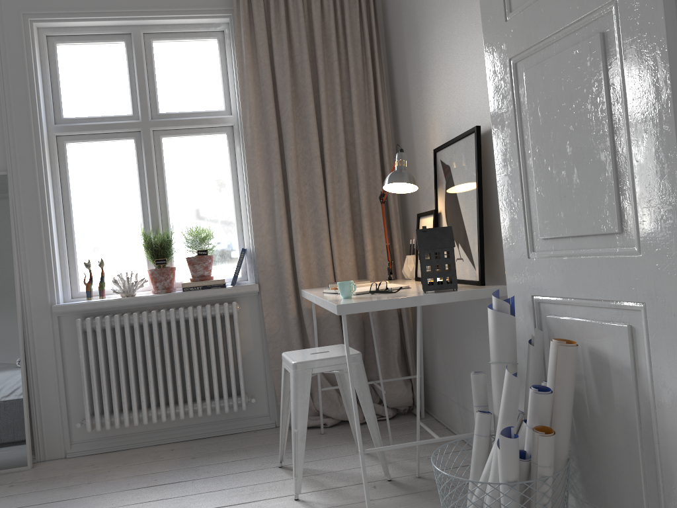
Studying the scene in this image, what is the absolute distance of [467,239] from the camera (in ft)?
7.80

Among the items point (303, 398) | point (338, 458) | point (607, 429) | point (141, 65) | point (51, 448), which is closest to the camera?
point (607, 429)

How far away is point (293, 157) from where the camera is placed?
3.24m

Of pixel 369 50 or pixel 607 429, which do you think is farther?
pixel 369 50

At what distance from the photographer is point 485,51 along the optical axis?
188cm

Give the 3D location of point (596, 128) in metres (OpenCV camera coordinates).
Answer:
(0.65, -0.31, 1.47)

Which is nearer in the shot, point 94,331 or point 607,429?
point 607,429

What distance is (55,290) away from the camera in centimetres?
315

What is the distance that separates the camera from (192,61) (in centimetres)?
343

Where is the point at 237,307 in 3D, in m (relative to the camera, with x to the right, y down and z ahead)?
(-0.56, 0.31, 3.21)

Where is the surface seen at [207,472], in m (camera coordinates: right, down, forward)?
(-0.60, 1.02, 2.71)

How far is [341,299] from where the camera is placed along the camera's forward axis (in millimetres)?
2222

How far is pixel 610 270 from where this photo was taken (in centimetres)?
147

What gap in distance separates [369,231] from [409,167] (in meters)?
0.43

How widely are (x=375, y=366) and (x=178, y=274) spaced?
1254 mm

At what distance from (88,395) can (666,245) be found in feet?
9.20

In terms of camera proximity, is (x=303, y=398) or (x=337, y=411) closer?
(x=303, y=398)

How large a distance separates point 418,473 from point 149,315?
165cm

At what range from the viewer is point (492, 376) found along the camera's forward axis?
5.76ft

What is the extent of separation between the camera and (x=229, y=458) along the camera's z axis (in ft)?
9.43

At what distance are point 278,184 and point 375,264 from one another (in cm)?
70

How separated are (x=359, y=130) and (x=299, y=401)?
162 centimetres

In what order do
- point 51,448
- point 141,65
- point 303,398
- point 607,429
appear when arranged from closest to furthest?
point 607,429, point 303,398, point 51,448, point 141,65
